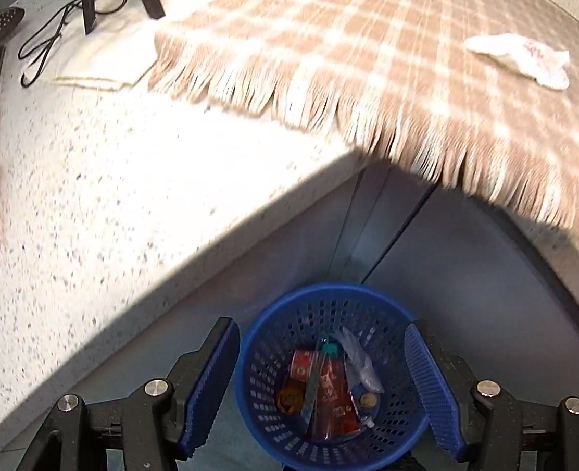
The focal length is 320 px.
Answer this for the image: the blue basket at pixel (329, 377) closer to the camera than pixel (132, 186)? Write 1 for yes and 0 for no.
0
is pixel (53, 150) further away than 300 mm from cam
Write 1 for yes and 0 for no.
0
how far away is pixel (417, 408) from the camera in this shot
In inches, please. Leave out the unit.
13.6
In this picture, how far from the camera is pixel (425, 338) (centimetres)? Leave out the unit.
9.6
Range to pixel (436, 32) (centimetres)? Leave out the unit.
19.7
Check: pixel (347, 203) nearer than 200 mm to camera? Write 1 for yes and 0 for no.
0
